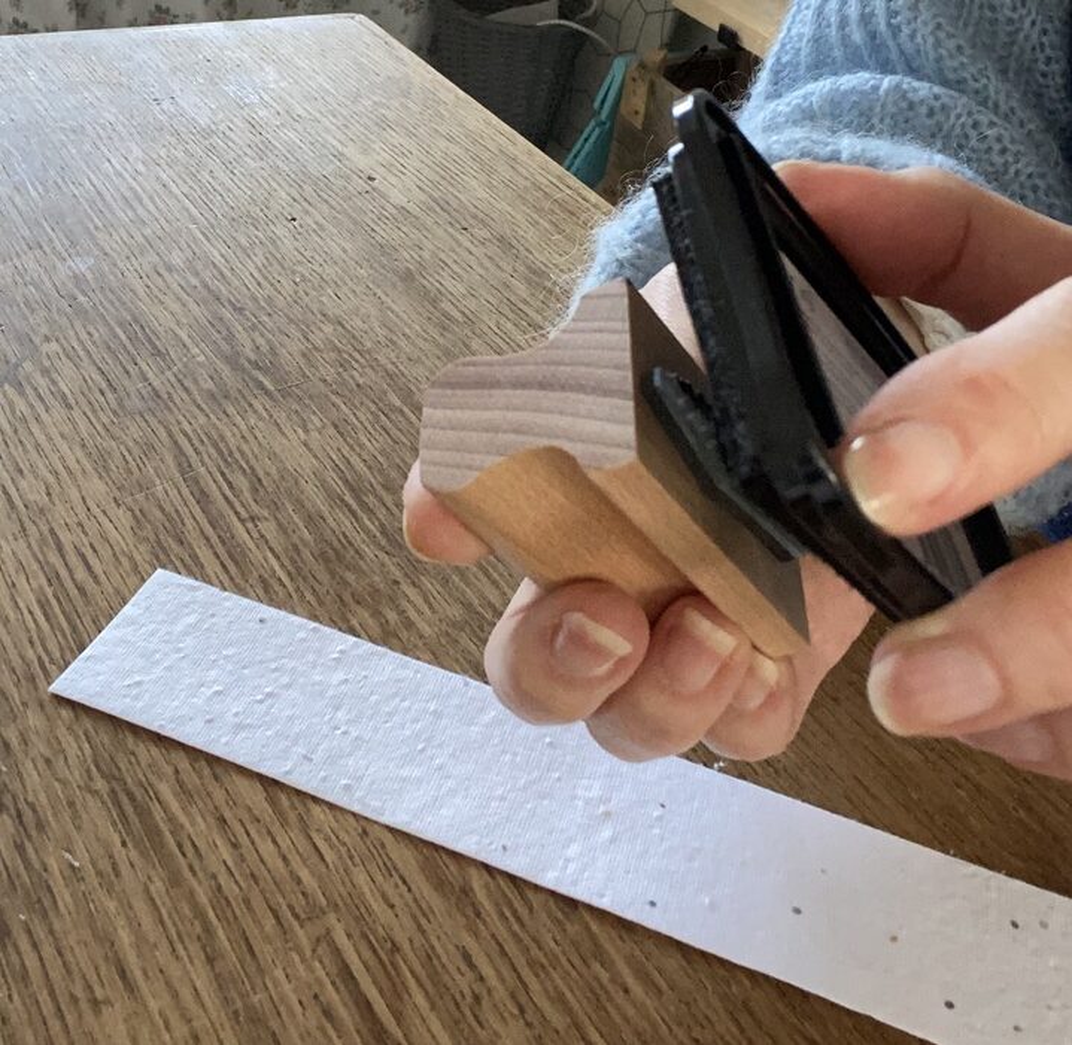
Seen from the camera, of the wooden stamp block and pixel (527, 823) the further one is pixel (527, 823).
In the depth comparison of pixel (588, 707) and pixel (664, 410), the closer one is pixel (664, 410).
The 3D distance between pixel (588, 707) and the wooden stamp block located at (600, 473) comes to 0.08 m.
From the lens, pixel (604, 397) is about 0.23 m away.
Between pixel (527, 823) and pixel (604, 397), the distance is 0.11 m.
